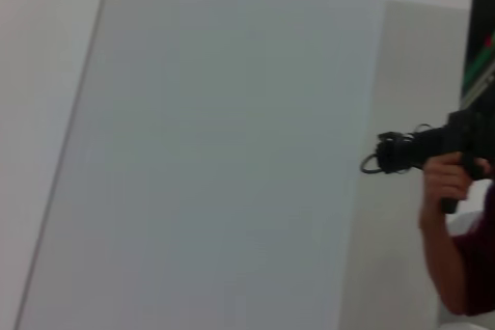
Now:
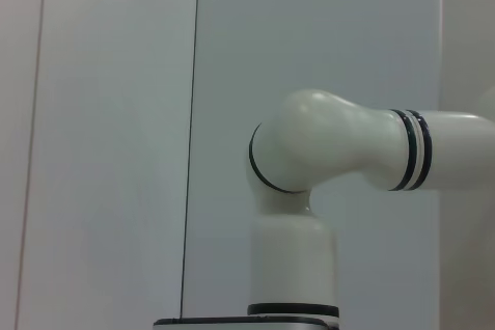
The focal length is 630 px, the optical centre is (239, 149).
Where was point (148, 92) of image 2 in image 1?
[5, 139]
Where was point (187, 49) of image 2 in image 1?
[66, 93]
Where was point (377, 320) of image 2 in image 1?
out of view
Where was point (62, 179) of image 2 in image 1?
out of view
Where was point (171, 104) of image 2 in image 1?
[32, 159]
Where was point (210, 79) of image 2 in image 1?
[88, 136]
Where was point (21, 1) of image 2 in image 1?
out of view
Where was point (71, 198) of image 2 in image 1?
out of view
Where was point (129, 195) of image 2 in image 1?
out of view
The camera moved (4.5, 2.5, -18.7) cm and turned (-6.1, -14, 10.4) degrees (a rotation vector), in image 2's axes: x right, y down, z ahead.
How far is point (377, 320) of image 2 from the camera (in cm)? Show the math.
Same point in image 1: out of view, so can't triangulate
Depth by eye: about 89.2 cm
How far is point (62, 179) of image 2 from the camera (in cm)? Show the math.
Same point in image 1: out of view, so can't triangulate
Depth by eye: about 71.6 cm
